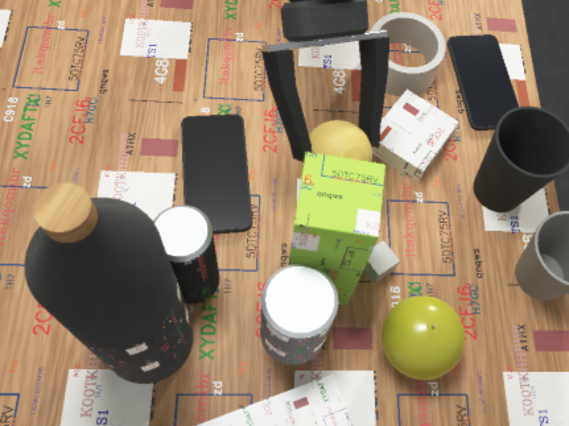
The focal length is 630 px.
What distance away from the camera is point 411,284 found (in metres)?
0.673

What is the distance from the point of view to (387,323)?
604 mm

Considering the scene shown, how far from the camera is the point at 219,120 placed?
2.423ft

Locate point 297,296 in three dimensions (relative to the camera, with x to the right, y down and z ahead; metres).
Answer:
(0.011, 0.071, 0.536)

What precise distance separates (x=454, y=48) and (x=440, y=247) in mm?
280

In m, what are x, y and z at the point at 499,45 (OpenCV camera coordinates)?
(0.287, -0.224, 0.817)

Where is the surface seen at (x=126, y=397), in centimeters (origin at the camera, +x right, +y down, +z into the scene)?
(-15.0, 17.6, 61.5)

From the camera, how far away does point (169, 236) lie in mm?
541

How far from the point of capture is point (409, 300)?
606mm

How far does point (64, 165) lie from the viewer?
28.14 inches

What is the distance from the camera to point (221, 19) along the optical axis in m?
0.811

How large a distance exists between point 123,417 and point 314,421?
0.591 ft

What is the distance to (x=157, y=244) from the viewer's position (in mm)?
427

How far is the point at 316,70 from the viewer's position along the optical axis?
2.576 feet
